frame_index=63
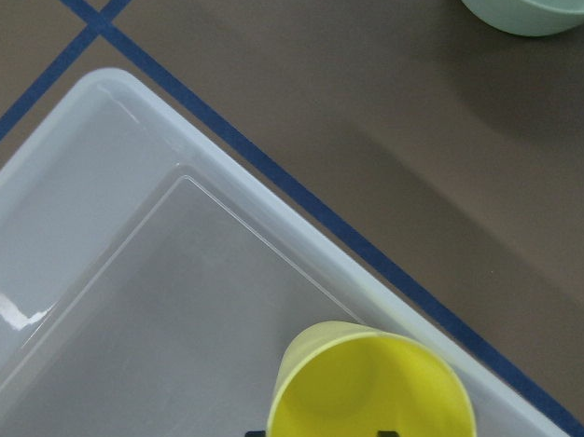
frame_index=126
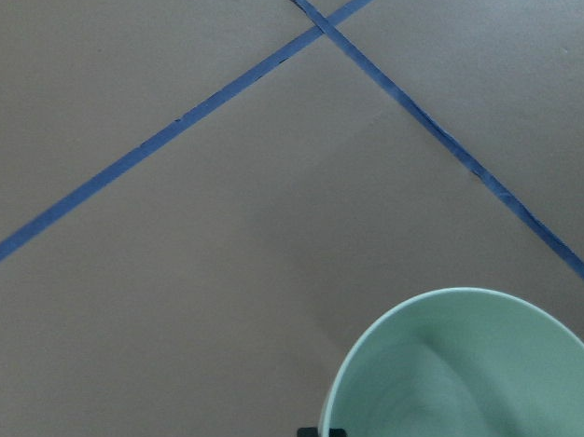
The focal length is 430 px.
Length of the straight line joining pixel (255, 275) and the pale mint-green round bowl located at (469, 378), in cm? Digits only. 13.1
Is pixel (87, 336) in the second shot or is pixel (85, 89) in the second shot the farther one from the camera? pixel (85, 89) in the second shot
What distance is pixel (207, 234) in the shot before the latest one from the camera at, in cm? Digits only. 25.0
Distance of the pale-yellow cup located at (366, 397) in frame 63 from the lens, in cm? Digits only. 23.1
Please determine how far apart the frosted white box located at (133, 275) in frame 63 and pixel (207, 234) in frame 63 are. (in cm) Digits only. 4.8
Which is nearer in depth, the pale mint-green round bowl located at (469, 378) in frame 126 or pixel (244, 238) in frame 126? pale mint-green round bowl located at (469, 378) in frame 126
